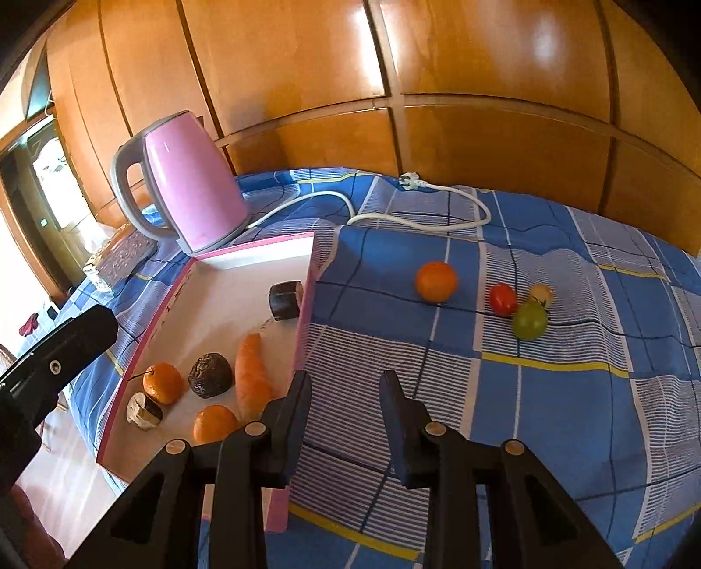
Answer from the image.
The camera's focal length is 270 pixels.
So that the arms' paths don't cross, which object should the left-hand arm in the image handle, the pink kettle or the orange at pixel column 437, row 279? the pink kettle
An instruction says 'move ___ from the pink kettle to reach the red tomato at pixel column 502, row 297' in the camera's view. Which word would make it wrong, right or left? left
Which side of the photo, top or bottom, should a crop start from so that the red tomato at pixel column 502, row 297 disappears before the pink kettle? bottom
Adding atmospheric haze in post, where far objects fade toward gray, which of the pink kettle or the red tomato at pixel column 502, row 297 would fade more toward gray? the pink kettle
